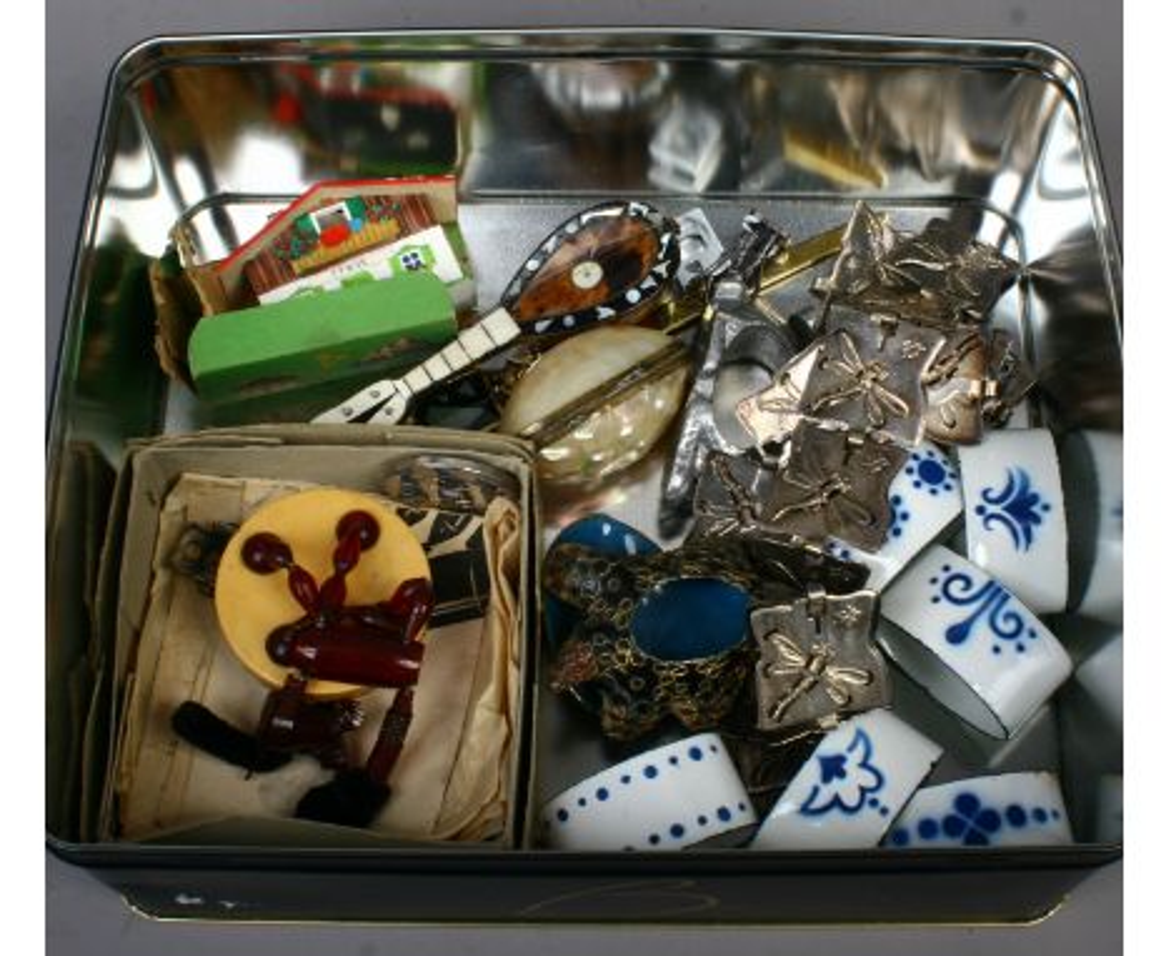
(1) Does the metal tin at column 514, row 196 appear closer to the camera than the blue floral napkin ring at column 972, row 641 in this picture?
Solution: no
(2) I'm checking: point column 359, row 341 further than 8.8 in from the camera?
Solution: yes
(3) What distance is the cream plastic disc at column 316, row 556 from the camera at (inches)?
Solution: 20.6 in
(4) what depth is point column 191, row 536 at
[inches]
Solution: 21.1 in
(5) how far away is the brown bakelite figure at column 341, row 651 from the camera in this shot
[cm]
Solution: 48.8 cm
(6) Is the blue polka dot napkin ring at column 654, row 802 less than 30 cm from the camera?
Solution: no
